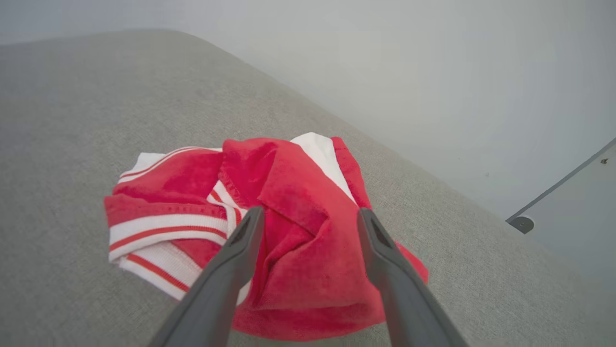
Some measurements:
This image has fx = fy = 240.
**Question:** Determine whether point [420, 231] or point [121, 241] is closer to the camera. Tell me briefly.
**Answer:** Point [121, 241].

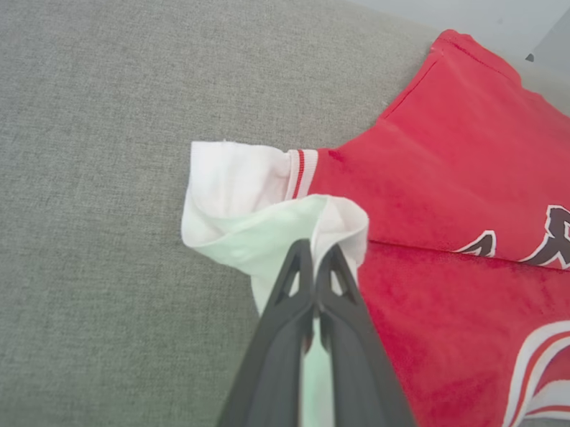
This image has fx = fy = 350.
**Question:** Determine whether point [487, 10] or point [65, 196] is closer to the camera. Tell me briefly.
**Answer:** Point [65, 196].

